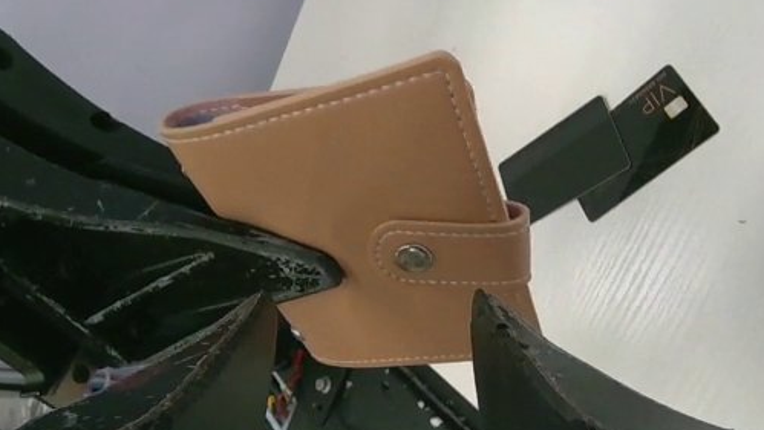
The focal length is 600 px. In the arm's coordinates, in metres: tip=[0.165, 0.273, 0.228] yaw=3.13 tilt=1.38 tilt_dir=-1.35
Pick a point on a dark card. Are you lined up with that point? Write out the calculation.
Dark card: pixel (662, 121)
Where the gripper would land if lowered straight down: (720, 387)
Error right in the image ≈ 0.000 m
Error up in the image ≈ 0.144 m
Image right, in the arm's axes = (cos(yaw), sin(yaw)) = (cos(3.13), sin(3.13)) = (-1.000, 0.012)
Image up, in the arm's axes = (-sin(yaw), cos(yaw)) = (-0.012, -1.000)
Move = error right × image right + error up × image up = 0.000 × (-1.000, 0.012) + 0.144 × (-0.012, -1.000) = (-0.002, -0.144) m
Goal = tip + move = (0.165, 0.273) + (-0.002, -0.144) = (0.163, 0.129) m
Length of the move = √((-0.002)² + (-0.144)²) = 0.144 m
Lined up (within 0.02 m)? 0.144 ≥ 0.02, so no
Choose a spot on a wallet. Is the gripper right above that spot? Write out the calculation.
Wallet: pixel (369, 170)
Where the gripper would land if lowered straight down: (720, 387)
Error right in the image ≈ 0.011 m, ignoring height (the point only appears left of the landing spot because of the viewpoint)
Error up in the image ≈ 0.030 m
Image right, in the arm's axes = (cos(yaw), sin(yaw)) = (cos(3.13), sin(3.13)) = (-1.000, 0.012)
Image up, in the arm's axes = (-sin(yaw), cos(yaw)) = (-0.012, -1.000)
Move = error right × image right + error up × image up = 0.011 × (-1.000, 0.012) + 0.030 × (-0.012, -1.000) = (-0.011, -0.030) m
Goal = tip + move = (0.165, 0.273) + (-0.011, -0.030) = (0.154, 0.243) m
Length of the move = √((-0.011)² + (-0.030)²) = 0.032 m
Lined up (within 0.02 m)? 0.032 ≥ 0.02, so no
